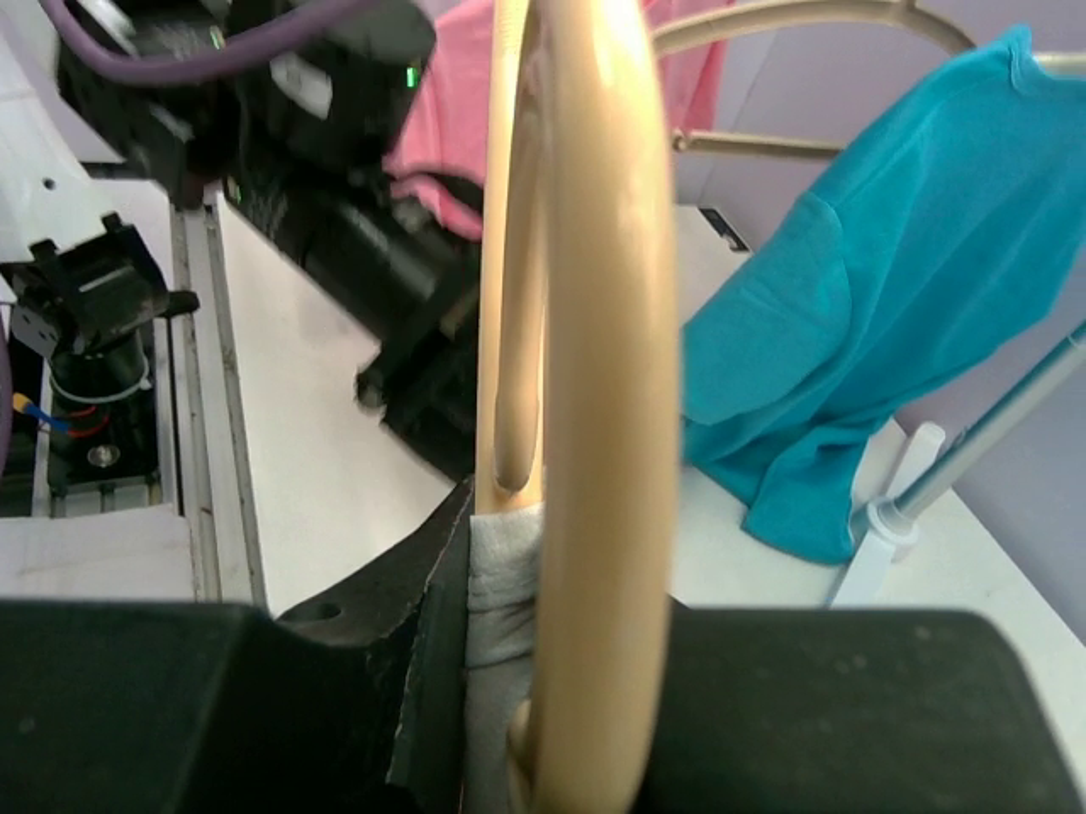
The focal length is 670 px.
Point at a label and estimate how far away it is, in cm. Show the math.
Location: (307, 85)
Edges: (272, 63), (332, 103)
Size in the image = sqrt((332 - 272)**2 + (103 - 63)**2) = 72 px
Actual size ~ 2.5 cm
Depth = focal length * actual size / size in the image = 670 * 2.5 / 72 = 23.3 cm
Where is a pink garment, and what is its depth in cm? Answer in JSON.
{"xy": [443, 136], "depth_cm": 51.0}
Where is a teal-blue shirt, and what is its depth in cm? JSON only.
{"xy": [934, 245], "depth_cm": 46.0}
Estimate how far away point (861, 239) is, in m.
0.357
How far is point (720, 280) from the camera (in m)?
0.884
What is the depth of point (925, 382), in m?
0.611
